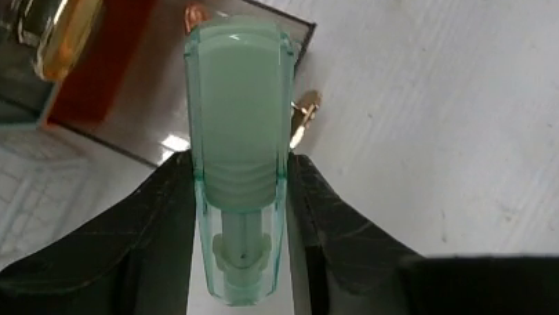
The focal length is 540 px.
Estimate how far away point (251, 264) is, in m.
0.152
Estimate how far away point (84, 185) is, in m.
0.286
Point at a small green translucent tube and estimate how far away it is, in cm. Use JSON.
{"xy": [239, 57], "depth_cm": 13.2}
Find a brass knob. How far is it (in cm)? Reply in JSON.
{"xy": [58, 14], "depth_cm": 16.3}
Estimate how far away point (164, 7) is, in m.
0.286
